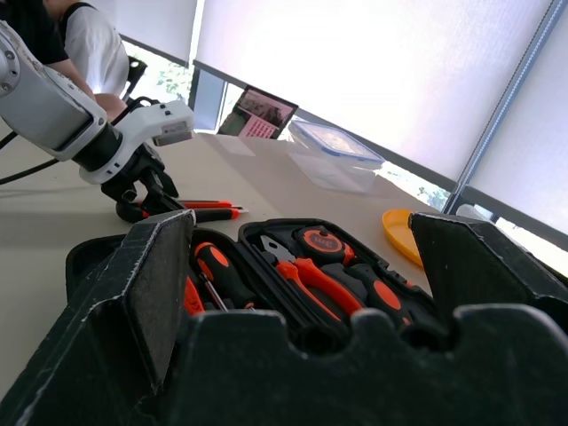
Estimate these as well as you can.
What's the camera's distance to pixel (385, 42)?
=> roughly 91.9 centimetres
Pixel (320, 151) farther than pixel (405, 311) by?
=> roughly 32.1 centimetres
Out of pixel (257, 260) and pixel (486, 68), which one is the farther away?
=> pixel (486, 68)
